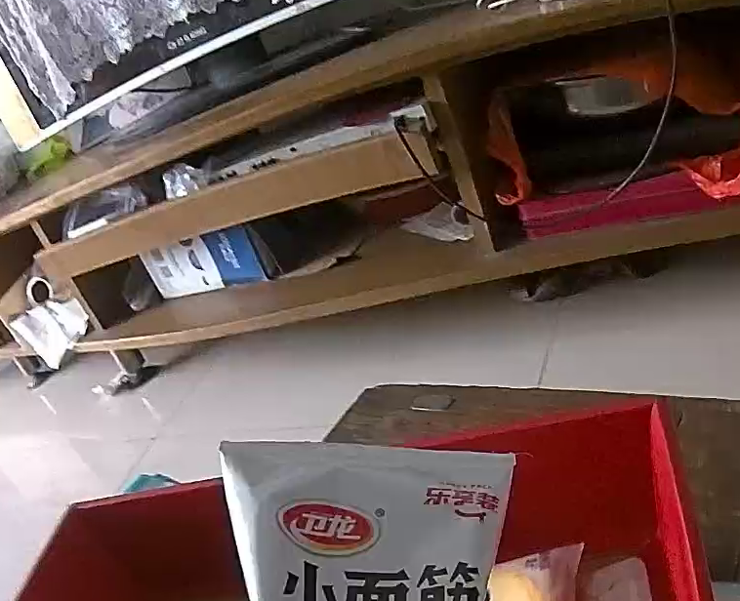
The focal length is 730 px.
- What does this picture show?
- A pale snack packet stands in front of an open red box, with a tiled floor and a long wooden TV stand full of odds and ends behind it.
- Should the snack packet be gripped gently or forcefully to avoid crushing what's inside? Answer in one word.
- Gently
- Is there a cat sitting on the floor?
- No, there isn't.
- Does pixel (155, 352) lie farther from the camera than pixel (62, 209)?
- Yes.
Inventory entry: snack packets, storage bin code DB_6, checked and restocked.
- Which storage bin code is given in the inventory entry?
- DB_6
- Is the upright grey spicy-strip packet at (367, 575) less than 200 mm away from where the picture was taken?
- Yes.
